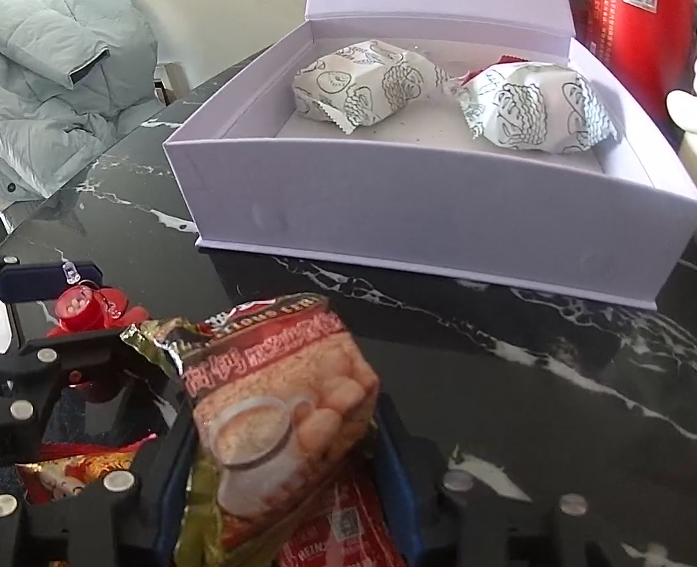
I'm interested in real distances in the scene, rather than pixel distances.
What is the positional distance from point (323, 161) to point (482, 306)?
0.274ft

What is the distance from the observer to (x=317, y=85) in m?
0.235

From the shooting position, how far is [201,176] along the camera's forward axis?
0.522ft

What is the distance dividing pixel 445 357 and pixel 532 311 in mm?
44

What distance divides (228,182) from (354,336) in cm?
8.0

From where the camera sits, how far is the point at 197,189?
16.5cm

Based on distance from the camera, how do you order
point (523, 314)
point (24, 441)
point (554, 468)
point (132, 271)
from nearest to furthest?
point (24, 441) < point (554, 468) < point (523, 314) < point (132, 271)

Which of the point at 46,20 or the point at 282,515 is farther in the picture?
the point at 46,20

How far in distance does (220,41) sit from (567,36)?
67.4 cm

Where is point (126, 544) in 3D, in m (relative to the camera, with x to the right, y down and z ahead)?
(-0.040, 0.049, 0.056)

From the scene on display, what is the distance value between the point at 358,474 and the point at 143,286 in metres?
0.137

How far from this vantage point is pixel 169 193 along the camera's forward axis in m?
0.231

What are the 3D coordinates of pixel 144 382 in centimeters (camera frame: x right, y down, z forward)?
(-8.1, 4.0, 14.4)

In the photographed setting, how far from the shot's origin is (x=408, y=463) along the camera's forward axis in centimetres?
8.5

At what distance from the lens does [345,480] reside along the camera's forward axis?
10.6cm

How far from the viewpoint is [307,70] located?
245mm

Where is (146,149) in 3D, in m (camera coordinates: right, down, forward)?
(-0.156, -0.108, 0.279)

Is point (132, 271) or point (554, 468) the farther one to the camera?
point (132, 271)

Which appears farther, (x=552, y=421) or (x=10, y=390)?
(x=552, y=421)

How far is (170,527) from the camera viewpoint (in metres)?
0.066

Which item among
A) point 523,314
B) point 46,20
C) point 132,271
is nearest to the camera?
point 523,314

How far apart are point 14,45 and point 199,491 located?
83.8cm

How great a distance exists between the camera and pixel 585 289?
0.508 ft
